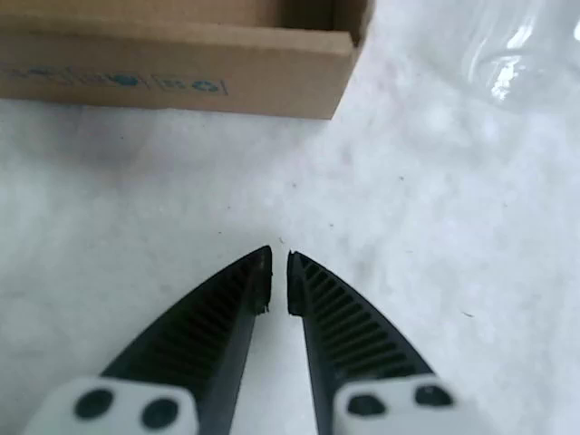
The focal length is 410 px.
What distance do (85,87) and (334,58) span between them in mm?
82

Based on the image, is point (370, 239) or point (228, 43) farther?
point (370, 239)

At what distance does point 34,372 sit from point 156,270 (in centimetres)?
5.4

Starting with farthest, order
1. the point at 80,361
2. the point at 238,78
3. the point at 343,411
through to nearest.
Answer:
the point at 80,361 > the point at 238,78 > the point at 343,411

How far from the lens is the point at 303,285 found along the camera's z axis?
0.385ft

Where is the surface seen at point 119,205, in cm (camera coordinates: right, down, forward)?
(-6.4, -0.5, 14.7)

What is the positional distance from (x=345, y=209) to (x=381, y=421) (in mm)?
84

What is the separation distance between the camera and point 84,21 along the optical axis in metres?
0.089

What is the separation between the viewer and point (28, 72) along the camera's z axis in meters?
0.118

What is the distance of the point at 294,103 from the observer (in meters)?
0.131

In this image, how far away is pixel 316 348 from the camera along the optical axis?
94mm

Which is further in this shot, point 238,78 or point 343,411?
point 238,78

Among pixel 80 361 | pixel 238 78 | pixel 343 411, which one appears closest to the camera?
pixel 343 411

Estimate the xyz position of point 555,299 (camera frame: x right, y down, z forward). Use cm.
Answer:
(9.0, 2.8, 14.3)

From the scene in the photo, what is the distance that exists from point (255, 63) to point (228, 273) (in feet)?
0.191

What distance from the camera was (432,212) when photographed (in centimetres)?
14.6

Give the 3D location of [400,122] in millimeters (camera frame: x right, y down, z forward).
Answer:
(38, -35, 149)

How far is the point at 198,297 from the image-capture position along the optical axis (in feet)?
0.355

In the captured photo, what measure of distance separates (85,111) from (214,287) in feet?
0.289

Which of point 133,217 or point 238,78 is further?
point 133,217

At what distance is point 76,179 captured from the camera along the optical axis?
0.148 meters

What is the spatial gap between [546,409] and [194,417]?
0.420 feet

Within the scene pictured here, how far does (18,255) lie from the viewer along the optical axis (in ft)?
0.478
